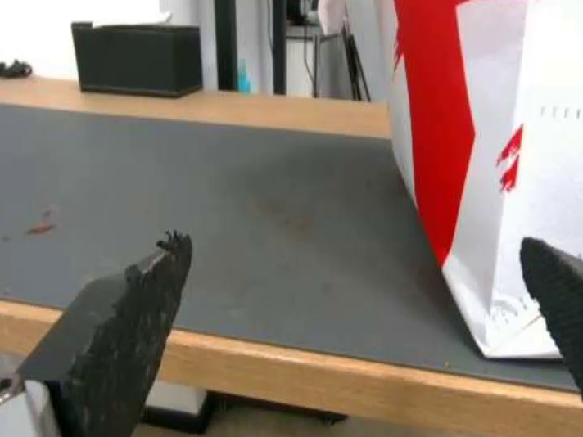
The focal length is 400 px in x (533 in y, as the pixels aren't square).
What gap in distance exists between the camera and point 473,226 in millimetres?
218

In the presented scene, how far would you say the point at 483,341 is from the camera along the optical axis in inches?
8.91

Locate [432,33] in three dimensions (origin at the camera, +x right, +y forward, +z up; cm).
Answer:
(7.7, 21.3, 7.6)

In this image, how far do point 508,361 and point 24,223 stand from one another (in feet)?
1.271

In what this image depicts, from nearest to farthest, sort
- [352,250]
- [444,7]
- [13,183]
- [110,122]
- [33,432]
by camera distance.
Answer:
[33,432]
[444,7]
[352,250]
[13,183]
[110,122]

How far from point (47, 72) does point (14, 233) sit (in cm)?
76.5

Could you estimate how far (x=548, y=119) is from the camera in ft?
0.617

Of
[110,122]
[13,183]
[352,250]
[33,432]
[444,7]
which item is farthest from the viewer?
[110,122]

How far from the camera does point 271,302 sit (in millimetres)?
270

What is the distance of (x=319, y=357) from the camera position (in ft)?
0.769

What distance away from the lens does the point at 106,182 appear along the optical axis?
16.78 inches

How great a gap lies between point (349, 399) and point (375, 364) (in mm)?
24

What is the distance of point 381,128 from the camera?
62.2 centimetres

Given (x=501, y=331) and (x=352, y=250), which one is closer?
(x=501, y=331)

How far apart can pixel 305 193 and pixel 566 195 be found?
25.2 centimetres

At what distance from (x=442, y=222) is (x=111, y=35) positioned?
745mm

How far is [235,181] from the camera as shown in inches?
17.14

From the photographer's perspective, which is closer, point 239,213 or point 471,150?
point 471,150

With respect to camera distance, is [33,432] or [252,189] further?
[252,189]

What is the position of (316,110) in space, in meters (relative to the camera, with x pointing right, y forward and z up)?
(0.048, 0.728, 0.147)

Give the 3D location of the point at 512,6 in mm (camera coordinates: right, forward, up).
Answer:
(102, 177, 74)

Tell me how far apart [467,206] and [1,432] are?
212 millimetres

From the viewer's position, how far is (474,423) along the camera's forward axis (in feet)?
0.725
